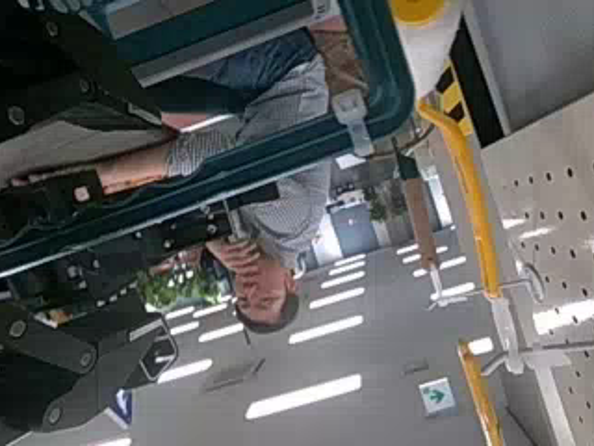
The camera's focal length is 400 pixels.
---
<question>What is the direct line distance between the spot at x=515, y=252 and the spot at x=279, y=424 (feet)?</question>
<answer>12.2 feet</answer>
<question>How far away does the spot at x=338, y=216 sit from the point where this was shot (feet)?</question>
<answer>23.6 feet</answer>
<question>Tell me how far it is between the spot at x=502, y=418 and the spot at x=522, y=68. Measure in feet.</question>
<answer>9.8 feet</answer>
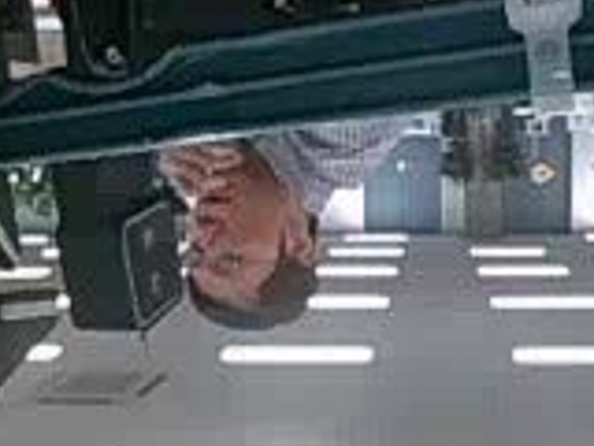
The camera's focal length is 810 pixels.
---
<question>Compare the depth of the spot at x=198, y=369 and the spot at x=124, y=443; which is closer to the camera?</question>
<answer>The spot at x=124, y=443</answer>
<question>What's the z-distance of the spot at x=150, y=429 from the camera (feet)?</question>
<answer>14.7 feet</answer>
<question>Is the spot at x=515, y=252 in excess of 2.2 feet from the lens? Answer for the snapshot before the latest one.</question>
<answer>No</answer>
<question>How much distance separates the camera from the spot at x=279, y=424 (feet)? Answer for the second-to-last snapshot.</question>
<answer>11.9 feet</answer>
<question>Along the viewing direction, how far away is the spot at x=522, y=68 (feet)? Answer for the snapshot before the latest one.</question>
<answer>1.1 feet</answer>
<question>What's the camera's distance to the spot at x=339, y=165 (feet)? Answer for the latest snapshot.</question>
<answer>3.7 feet</answer>
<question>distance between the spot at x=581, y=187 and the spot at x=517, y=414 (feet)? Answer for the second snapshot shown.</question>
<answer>10.4 feet</answer>
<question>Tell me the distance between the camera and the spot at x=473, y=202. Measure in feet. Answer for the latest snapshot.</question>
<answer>23.1 feet</answer>
